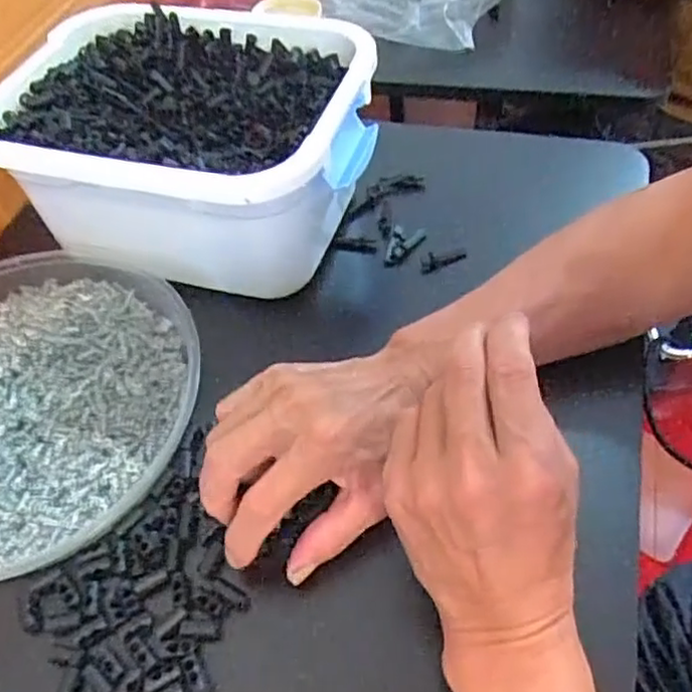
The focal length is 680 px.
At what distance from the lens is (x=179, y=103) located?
0.503 m

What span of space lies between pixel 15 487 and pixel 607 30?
2.386 feet

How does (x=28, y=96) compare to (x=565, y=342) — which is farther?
(x=28, y=96)

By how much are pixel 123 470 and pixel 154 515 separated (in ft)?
0.112

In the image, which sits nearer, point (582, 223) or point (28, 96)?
point (582, 223)

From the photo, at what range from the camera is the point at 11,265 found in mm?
489

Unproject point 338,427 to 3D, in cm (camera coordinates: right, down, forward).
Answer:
(-0.4, 4.0, 33.8)

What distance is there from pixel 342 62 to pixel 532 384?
0.305 m

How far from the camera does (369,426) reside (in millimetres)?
349

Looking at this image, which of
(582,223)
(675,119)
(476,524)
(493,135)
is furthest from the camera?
(675,119)

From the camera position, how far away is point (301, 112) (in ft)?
1.555

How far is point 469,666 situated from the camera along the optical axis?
0.981ft

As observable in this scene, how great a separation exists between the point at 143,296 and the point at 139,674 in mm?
246

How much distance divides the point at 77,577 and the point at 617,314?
1.110ft

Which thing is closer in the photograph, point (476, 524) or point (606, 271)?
point (476, 524)

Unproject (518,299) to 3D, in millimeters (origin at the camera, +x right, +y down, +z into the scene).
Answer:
(100, -27, 400)

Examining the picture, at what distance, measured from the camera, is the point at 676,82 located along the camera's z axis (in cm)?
79.2

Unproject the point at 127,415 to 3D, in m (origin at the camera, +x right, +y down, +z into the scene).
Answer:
(-0.136, 0.043, 0.423)

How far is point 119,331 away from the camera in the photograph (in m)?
0.458

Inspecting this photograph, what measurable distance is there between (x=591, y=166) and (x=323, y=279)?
25.0 cm

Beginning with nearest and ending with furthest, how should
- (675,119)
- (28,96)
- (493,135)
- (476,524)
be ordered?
(476,524) → (28,96) → (493,135) → (675,119)

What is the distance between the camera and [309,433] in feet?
1.091

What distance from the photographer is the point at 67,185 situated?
1.421 ft
